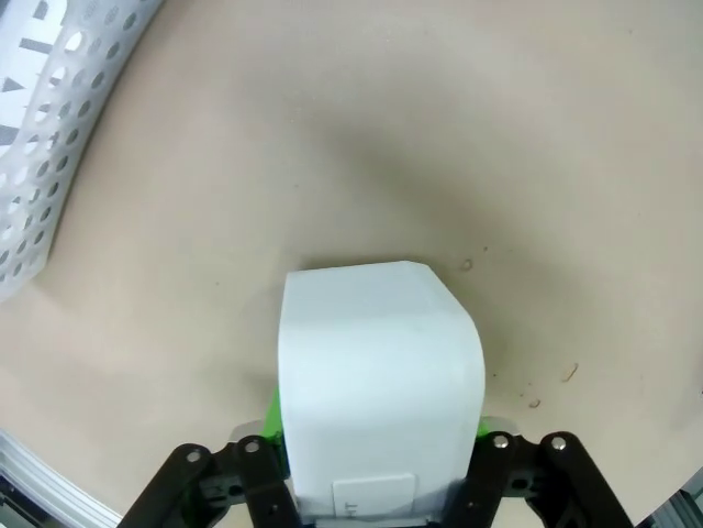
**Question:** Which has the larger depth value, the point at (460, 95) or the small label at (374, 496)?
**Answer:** The point at (460, 95) is more distant.

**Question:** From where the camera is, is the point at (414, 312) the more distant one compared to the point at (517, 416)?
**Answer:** no

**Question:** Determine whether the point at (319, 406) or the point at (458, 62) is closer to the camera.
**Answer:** The closer one is the point at (319, 406).

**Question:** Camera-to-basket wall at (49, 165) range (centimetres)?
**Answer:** Approximately 11.5 centimeters.

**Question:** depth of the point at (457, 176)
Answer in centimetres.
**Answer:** Its depth is about 13.5 centimeters.

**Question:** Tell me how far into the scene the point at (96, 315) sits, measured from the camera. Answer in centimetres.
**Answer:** Looks like 16.1 centimeters.

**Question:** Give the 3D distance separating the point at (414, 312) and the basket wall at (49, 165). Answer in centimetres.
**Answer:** That's roughly 14.0 centimeters.

